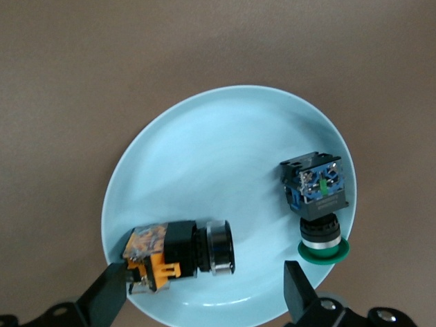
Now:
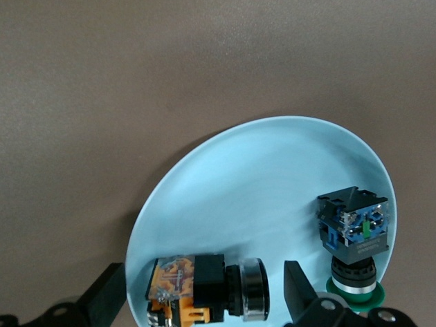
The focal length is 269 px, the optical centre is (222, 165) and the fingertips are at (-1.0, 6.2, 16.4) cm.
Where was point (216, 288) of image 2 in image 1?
[185, 245]
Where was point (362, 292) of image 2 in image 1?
[327, 247]
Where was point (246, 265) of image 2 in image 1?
[212, 225]
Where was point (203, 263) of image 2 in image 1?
[174, 227]
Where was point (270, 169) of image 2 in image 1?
[231, 139]
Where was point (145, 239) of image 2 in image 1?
[120, 208]
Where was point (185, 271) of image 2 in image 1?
[158, 235]
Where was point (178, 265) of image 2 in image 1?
[152, 231]
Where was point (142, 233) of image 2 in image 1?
[115, 202]
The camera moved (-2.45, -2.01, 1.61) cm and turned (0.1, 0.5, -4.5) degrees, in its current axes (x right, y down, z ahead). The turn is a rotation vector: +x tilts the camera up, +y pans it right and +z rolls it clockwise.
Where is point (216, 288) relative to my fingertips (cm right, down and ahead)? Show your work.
Same point in image 1: (185, 245)
Lens distortion: small
Corrected for the turn = (185, 245) rotated by (-0.1, -0.5, 4.5) degrees = (176, 242)
Shift in y = 242 − 288 = -46 px
Pixels from centre = 242 − 165 = 77 px
Depth = (focal length × move down − pixels from centre × move ahead) / shift = (269 × (-2.01) − 77 × 1.61) / (-46) = (-540.69 − 123.97) / (-46) = -664.66 / (-46) = 14.4 cm
Right of the camera = (x − centre x) × depth / focal length = (216 − 222) × 14.4 / 269 = -0.3 cm
Down from the camera = (y − centre y) × depth / focal length = (288 − 165) × 14.4 / 269 = 6.6 cm
From the fingertips = (right, down, depth) − fingertips = (-0.3, 6.6, 14.4) − (-1.0, 6.2, 16.4) = (0.7, 0.4, -2.0) cm
Between the fingers? yes
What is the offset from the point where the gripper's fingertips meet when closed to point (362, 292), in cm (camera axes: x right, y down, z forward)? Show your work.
Same point in image 1: (327, 247)
Lens distortion: small
Corrected for the turn = (327, 247) rotated by (-0.1, -0.5, 4.5) degrees = (318, 255)
Shift in x = 318 − 362 = -44 px
Pixels from centre = 318 − 222 = 96 px
Depth = (focal length × move right − pixels from centre × move ahead) / shift = (269 × (-2.45) − 96 × 1.61) / (-44) = (-659.05 − 154.56) / (-44) = -813.61 / (-44) = 18.5 cm
Right of the camera ≈ 9.7 cm
Down from the camera ≈ 8.9 cm
From the fingertips = (right, down, depth) − fingertips = (9.7, 8.9, 18.5) − (-1.0, 6.2, 16.4) = (10.7, 2.7, 2.1) cm
Between the fingers? no
